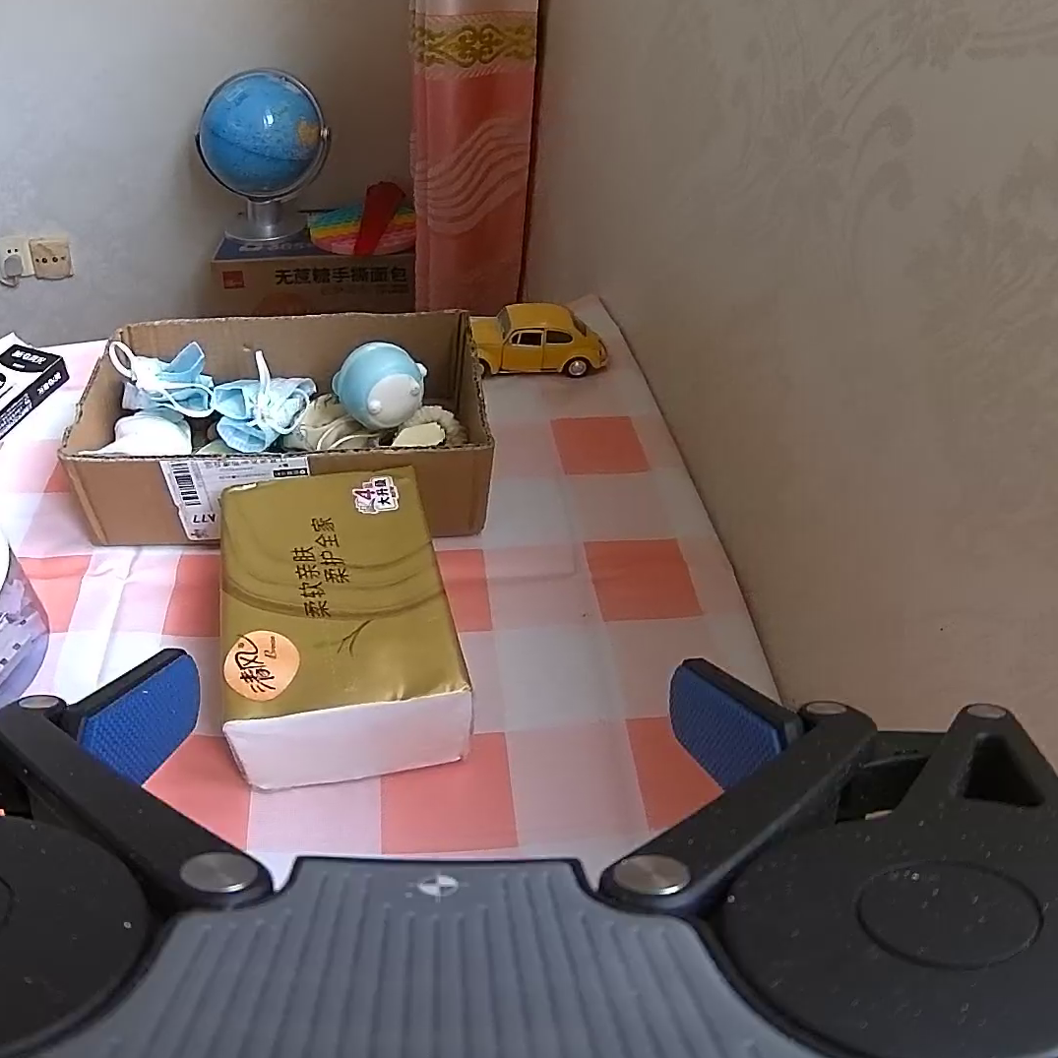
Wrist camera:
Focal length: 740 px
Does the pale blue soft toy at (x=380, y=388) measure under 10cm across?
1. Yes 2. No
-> 1. Yes
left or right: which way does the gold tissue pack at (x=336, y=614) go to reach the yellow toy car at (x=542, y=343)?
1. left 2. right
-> 2. right
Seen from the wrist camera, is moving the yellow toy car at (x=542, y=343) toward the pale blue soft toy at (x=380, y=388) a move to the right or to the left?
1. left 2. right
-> 1. left
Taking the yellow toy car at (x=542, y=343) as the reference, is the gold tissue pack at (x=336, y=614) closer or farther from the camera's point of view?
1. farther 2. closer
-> 2. closer
